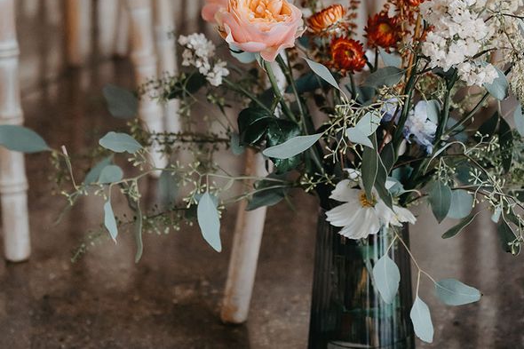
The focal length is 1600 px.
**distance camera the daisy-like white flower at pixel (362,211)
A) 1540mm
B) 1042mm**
A)

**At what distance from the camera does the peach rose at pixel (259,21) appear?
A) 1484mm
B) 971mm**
A)

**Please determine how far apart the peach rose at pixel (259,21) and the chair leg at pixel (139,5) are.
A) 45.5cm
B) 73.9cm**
B)

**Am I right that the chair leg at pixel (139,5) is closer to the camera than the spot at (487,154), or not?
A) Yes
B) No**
B)

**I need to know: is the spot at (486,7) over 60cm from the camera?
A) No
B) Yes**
B)

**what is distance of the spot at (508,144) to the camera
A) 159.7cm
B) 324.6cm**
A)

